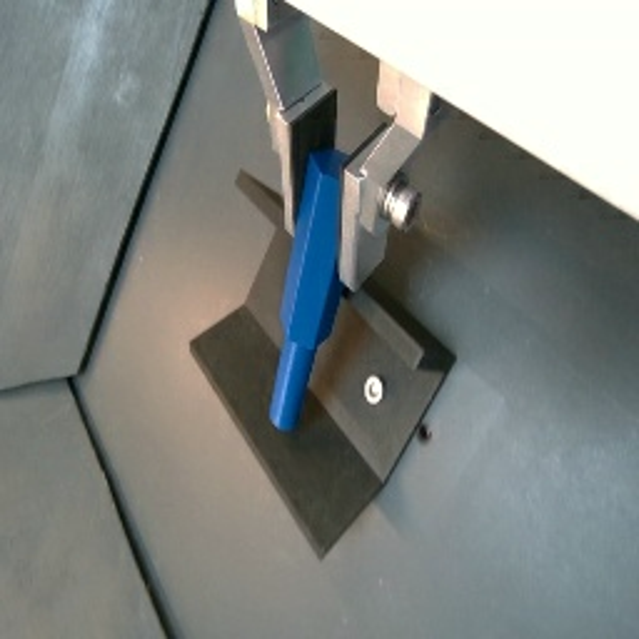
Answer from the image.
Input: Who's farther from the camera here, the surface at (108, 175) or the surface at (343, 66)?
Output: surface at (108, 175)
Input: what is distance of the surface at (485, 111) to the camera
Use mm. No need to be exact. Number only.
Output: 63
Input: How far away does the surface at (41, 170) sit from the point where this was shot, in mm? No need to be exact. Number only.
Output: 319
Input: farther from camera: the surface at (88, 58) or the surface at (625, 368)?
Output: surface at (88, 58)
Input: What's the camera depth reading for the surface at (285, 368), in mm? No need to be exact. Number only.
Output: 181
